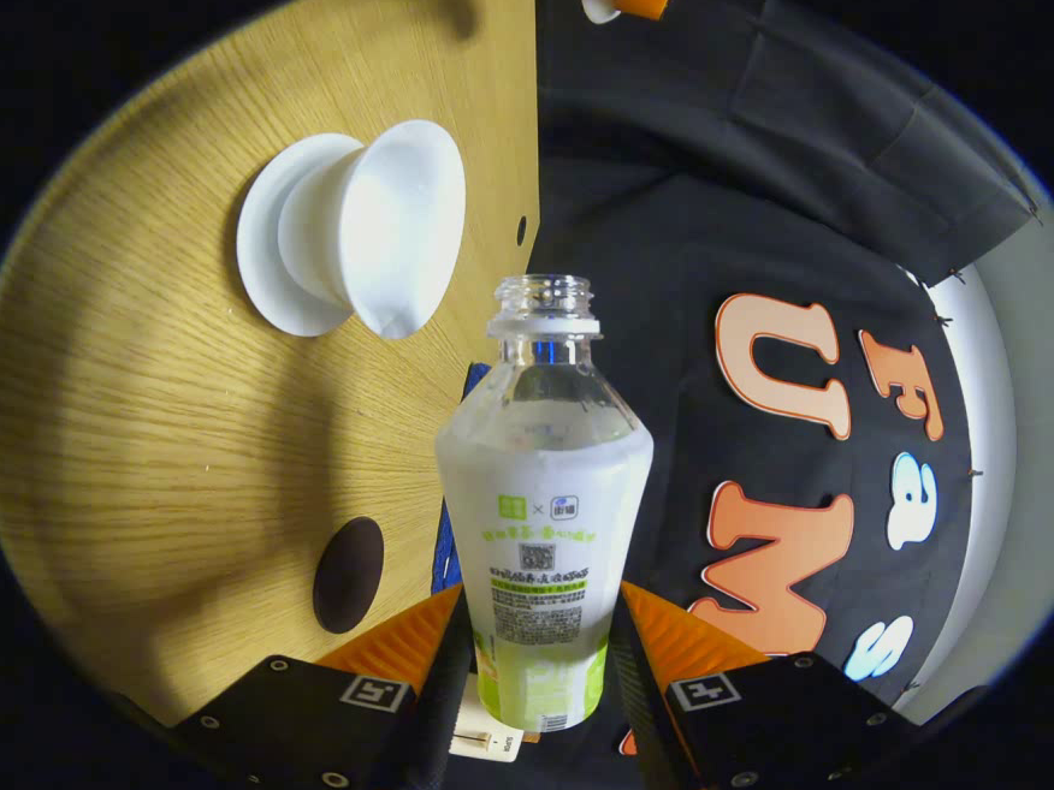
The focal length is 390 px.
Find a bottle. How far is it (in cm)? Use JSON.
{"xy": [545, 502], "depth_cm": 8.5}
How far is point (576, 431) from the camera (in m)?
0.089
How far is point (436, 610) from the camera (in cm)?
11.4
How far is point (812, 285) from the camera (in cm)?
67.0
